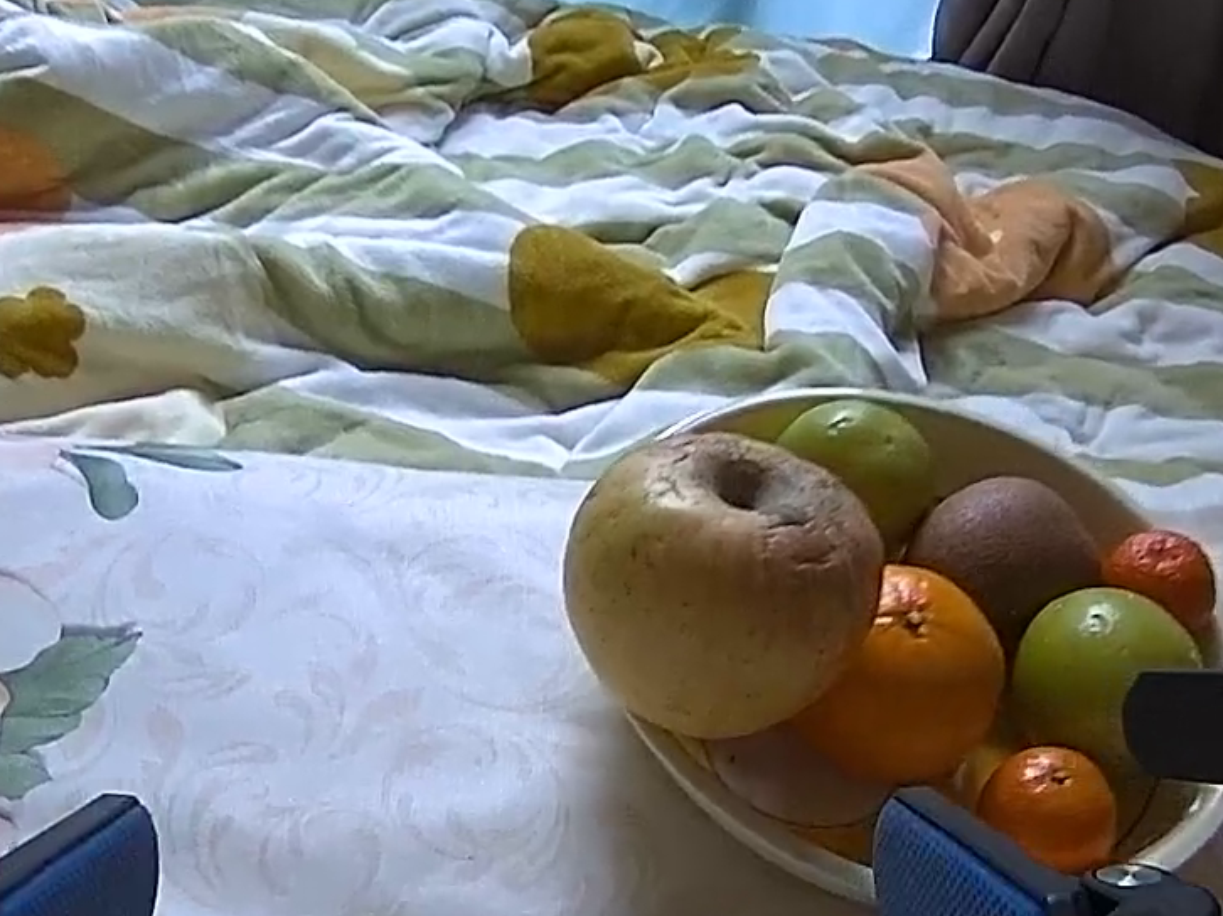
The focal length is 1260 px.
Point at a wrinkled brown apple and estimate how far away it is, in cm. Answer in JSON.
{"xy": [716, 559], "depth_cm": 25.1}
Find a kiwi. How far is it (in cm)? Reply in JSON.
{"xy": [1006, 537], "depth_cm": 33.5}
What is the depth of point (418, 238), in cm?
78.3
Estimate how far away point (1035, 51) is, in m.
1.305
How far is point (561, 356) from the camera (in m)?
0.754
